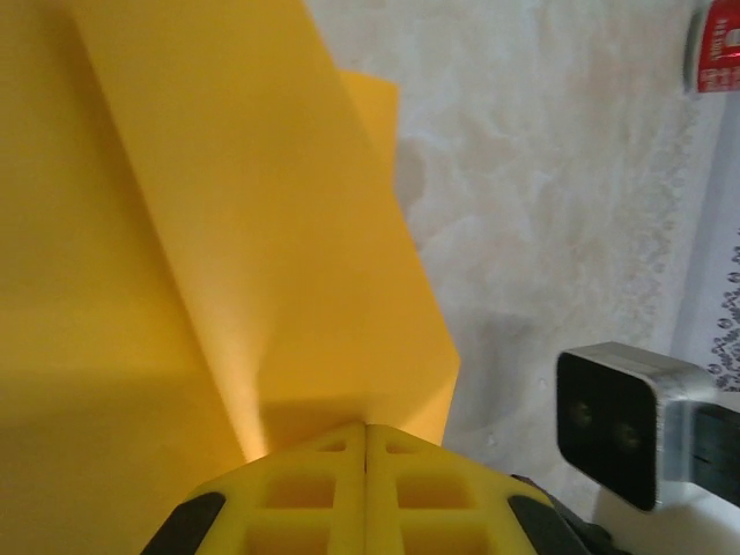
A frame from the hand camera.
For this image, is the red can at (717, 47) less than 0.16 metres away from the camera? No
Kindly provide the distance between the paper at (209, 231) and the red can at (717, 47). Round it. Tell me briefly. Looks like 0.41 metres.
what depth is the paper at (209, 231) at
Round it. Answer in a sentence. The depth is 0.06 metres.
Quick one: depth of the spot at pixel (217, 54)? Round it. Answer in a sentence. The camera is 0.06 metres from the spot at pixel (217, 54).
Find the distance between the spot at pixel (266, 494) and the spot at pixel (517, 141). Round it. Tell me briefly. About 0.14 metres.
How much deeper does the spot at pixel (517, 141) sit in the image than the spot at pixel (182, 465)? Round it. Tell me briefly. Close to 0.08 metres.
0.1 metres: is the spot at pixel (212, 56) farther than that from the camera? No
